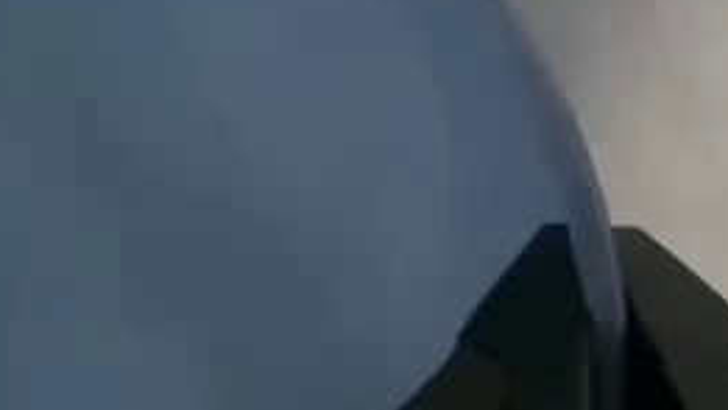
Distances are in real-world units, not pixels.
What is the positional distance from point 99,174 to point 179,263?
17 millimetres

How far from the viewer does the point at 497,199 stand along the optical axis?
0.115 meters

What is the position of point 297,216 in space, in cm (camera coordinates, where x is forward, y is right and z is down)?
(12.7, -0.9, 0.1)

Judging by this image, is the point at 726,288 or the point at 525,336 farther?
the point at 726,288

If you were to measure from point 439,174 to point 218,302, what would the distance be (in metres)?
0.039

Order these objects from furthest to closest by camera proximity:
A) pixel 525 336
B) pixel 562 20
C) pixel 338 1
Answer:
1. pixel 562 20
2. pixel 338 1
3. pixel 525 336

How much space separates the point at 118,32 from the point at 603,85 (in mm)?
82

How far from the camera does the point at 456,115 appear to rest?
11.5 centimetres

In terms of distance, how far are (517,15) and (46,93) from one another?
77 mm

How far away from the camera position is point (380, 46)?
11.5 centimetres

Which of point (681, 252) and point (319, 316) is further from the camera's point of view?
point (681, 252)

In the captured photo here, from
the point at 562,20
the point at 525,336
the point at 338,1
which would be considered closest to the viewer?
the point at 525,336

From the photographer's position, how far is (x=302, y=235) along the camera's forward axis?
0.128 m

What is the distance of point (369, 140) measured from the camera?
12.0 centimetres

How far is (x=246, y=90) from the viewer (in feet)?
0.407

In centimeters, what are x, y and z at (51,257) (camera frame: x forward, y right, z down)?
(14.1, -4.5, 0.7)

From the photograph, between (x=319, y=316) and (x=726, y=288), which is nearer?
(x=319, y=316)

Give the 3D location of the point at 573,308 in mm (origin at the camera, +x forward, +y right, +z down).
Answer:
(81, 19, 9)

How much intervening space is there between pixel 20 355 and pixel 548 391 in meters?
0.101

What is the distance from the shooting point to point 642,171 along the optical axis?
16.2 centimetres

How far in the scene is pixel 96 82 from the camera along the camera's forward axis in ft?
0.427

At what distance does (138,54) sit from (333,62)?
0.028 meters

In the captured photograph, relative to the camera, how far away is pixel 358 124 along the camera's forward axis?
12.0 cm
